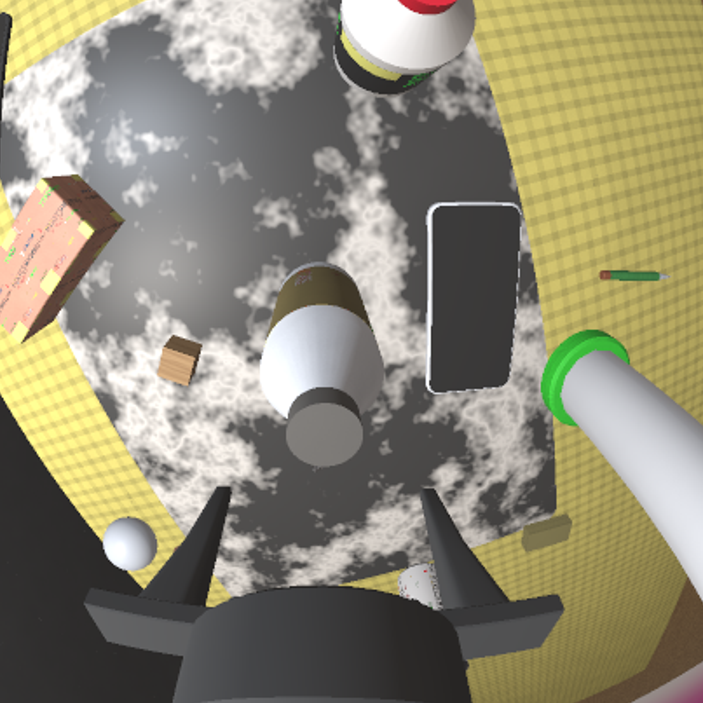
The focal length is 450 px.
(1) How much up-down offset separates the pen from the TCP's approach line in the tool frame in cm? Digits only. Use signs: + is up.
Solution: +2.5
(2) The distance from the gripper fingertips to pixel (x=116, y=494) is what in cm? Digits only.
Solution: 35.8
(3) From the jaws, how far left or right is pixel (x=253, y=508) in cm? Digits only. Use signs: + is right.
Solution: -7.1
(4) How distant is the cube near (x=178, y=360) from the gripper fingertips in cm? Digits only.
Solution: 21.8
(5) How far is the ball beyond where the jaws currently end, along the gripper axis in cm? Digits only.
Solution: 15.9
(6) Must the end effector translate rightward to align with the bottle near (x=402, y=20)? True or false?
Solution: true
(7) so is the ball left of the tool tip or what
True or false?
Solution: true
